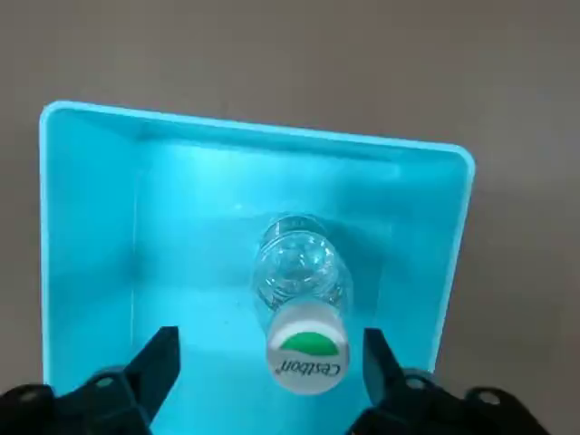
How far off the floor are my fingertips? The fingertips are 15.3 centimetres off the floor.
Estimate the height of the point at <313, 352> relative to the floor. Measured up from the floor, the point at <313, 352> is at 18.1 centimetres.
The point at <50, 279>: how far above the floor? Measured up from the floor, the point at <50, 279> is at 9.8 centimetres.
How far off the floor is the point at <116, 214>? Measured up from the floor, the point at <116, 214> is at 3.0 centimetres.
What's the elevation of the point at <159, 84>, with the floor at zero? The point at <159, 84> is 0.0 centimetres above the floor.
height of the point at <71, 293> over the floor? Relative to the floor, the height of the point at <71, 293> is 8.0 centimetres.
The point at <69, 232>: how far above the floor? The point at <69, 232> is 8.2 centimetres above the floor.
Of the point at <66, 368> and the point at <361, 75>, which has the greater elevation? The one that's higher is the point at <66, 368>.
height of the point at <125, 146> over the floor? Measured up from the floor, the point at <125, 146> is at 1.9 centimetres.
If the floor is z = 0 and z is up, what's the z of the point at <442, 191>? Relative to the floor, the height of the point at <442, 191> is 7.8 centimetres.
